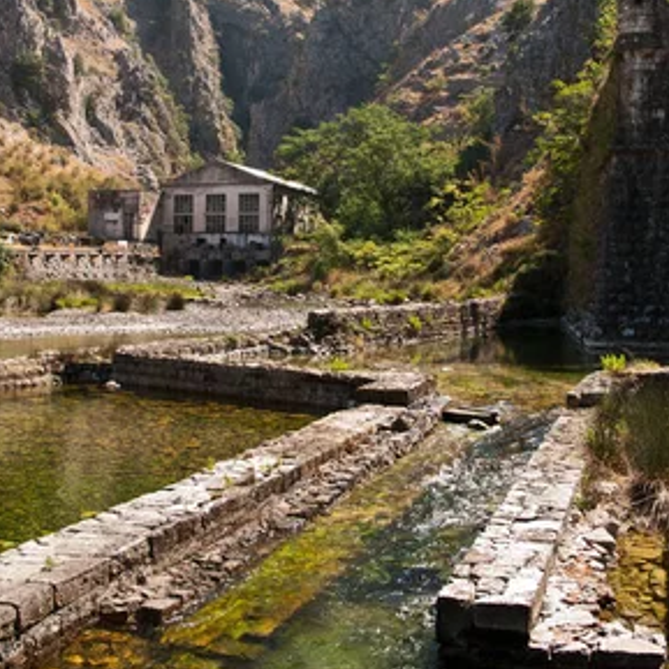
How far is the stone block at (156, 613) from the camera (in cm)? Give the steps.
Opposite edges: (135, 615), (181, 610)
True span ≈ 31.8 cm
Apparent span = √((181 - 135)² + (615 - 610)²) = 46 px
Focal length ≈ 920 px
Distance = focal length · true span / apparent span = 920 · 31.8 / 46 = 636.0 cm
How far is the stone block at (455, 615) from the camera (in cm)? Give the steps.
Opposite edges: (457, 578), (451, 642)
True span ≈ 39.8 cm
Apparent span = √((457 - 451)² + (642 - 578)²) = 64 px
Distance = focal length · true span / apparent span = 920 · 39.8 / 64 = 572.1 cm
